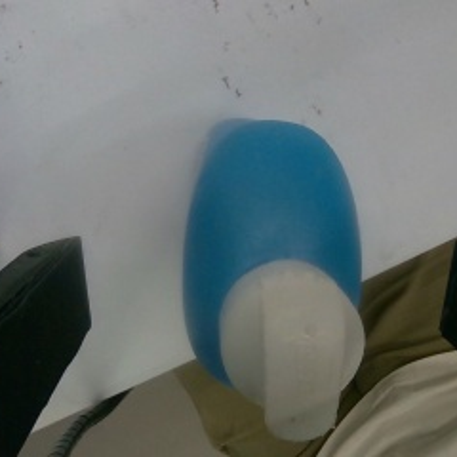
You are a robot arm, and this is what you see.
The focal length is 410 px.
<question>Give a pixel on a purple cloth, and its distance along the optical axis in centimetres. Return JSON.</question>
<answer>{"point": null, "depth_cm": null}</answer>
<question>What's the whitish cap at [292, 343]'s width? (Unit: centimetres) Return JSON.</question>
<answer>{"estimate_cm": 3.2}</answer>
